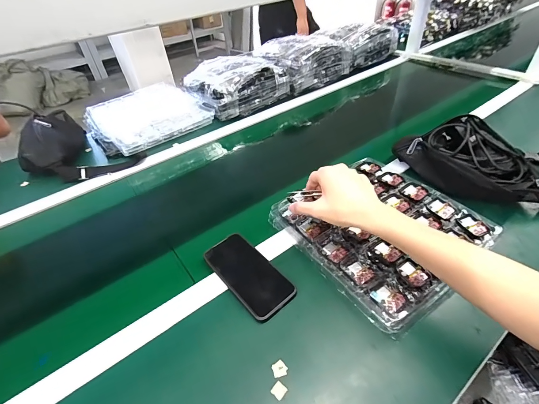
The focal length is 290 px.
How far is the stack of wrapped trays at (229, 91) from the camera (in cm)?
99.8
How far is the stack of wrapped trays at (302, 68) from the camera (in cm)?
111.2
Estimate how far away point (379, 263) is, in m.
0.490
